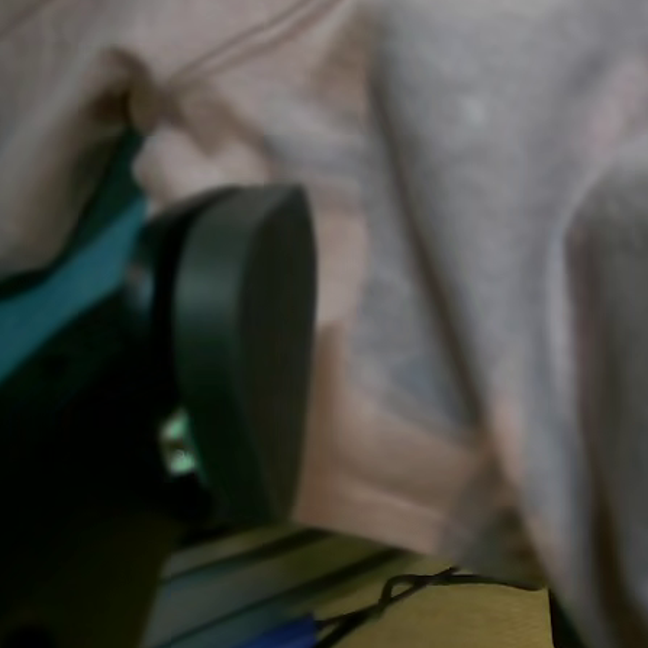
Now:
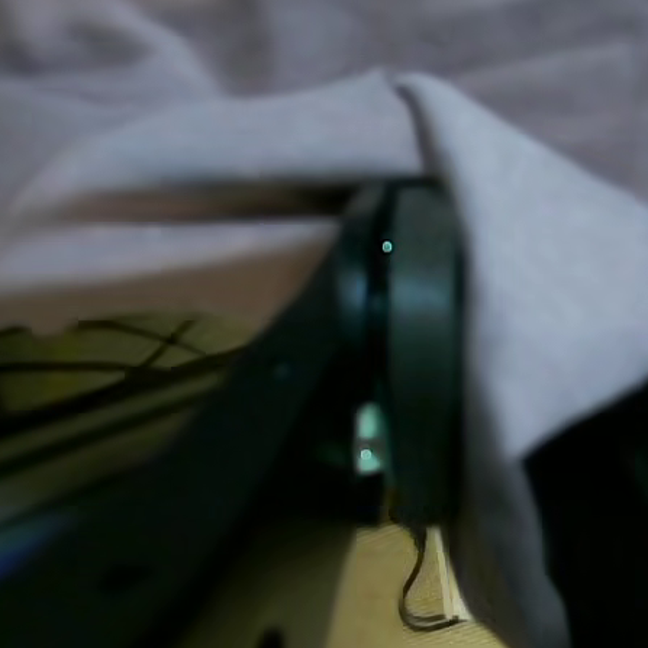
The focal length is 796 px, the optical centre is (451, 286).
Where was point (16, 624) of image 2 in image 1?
on the gripper
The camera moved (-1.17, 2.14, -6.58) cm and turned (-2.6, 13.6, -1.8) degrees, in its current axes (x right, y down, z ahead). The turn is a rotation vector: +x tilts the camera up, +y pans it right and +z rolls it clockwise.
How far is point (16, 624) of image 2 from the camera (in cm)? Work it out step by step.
Match in image 1: it moves with the camera, so can't triangulate
Depth ≈ 5.2 cm
